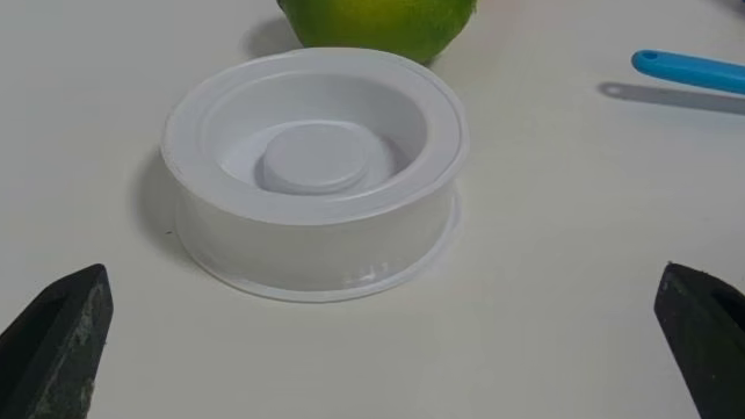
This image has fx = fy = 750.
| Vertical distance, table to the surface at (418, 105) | 3.3 cm |
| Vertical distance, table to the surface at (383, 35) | 2.9 cm |
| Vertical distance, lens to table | 18.0 cm |
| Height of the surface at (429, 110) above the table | 3.3 cm |
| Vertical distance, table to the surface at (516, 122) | 0.0 cm |
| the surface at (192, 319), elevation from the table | 0.0 cm |
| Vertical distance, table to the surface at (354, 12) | 3.9 cm |
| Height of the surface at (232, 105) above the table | 3.0 cm |
